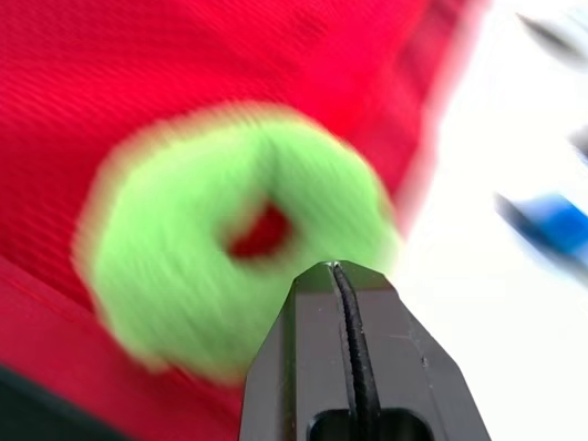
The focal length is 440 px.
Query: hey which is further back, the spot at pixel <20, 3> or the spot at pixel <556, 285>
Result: the spot at pixel <556, 285>
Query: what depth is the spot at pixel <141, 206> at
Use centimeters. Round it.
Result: 9 centimetres
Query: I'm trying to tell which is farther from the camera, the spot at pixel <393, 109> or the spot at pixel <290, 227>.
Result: the spot at pixel <393, 109>
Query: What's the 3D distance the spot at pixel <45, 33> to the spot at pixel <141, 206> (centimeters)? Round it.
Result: 9 centimetres
